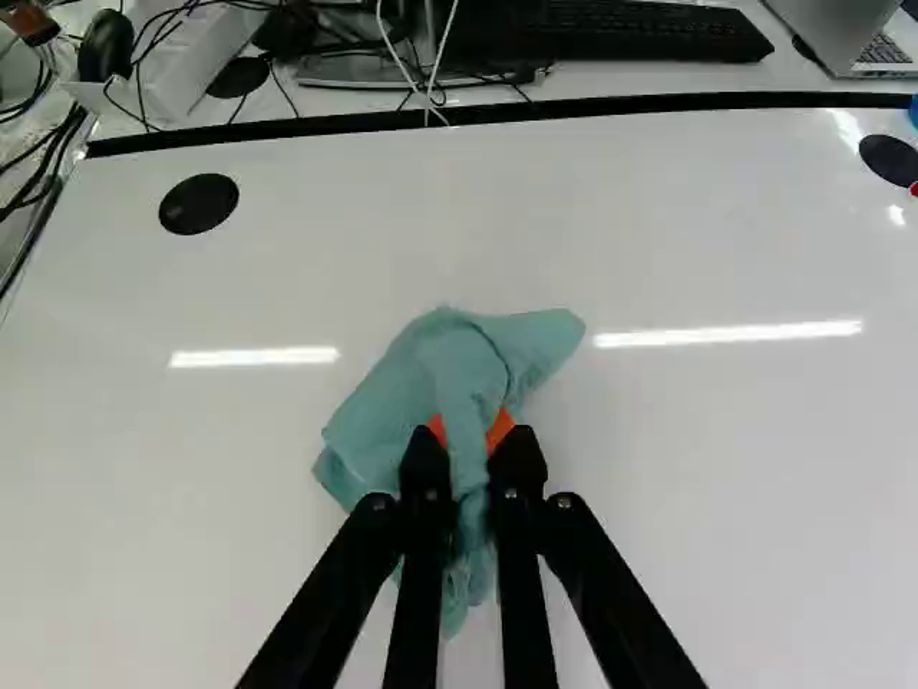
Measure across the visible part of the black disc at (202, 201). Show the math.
Real size ≈ 9.1 cm
Opposite edges: (160, 223), (236, 185)
Size in pixels = √((236 - 160)² + (223 - 185)²) = 85 px
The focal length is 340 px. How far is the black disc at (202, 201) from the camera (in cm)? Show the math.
Distance from the camera = focal length · real size / size in pixels = 340 · 9.1 / 85 = 36.4 cm
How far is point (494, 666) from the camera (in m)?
0.230
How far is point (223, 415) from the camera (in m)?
0.298
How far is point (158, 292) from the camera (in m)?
0.346
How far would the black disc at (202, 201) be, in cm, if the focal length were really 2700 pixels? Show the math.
Distance from the camera = focal length · real size / size in pixels = 2700 · 9.1 / 85 = 289.1 cm
